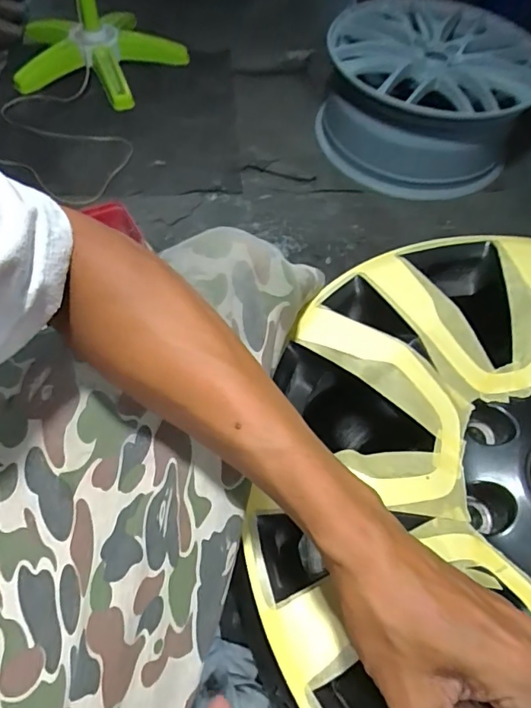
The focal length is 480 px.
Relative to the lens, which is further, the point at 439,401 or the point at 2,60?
the point at 2,60

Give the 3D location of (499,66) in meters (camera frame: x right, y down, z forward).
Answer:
(0.478, -0.588, 0.974)

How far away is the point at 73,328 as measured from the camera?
279mm

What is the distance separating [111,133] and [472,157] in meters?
0.858

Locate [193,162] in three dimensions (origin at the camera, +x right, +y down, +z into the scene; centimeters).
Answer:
(-15.7, -41.9, 103.7)

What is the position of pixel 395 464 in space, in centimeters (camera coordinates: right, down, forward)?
(9.4, 8.0, 35.2)

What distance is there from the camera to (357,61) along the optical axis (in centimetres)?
99.7

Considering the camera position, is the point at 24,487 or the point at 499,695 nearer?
the point at 499,695

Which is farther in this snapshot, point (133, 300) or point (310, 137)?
point (310, 137)

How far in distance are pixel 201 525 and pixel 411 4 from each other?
1.322 m

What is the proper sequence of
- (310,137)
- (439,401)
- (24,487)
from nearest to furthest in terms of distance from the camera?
(24,487) → (439,401) → (310,137)

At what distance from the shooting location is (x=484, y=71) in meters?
0.974

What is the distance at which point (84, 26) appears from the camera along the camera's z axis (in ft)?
4.711

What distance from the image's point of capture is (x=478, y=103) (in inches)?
40.41

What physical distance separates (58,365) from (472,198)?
995 millimetres

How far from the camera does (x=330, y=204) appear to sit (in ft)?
3.463

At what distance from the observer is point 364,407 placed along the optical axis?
0.617 metres

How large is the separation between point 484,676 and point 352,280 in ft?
1.024

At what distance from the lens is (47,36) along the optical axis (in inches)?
56.26

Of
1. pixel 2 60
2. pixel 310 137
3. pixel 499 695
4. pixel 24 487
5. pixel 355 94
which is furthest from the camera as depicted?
pixel 2 60

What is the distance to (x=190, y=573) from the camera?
28.2 cm

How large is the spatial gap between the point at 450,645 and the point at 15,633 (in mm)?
230

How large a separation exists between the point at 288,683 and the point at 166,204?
1.016 metres
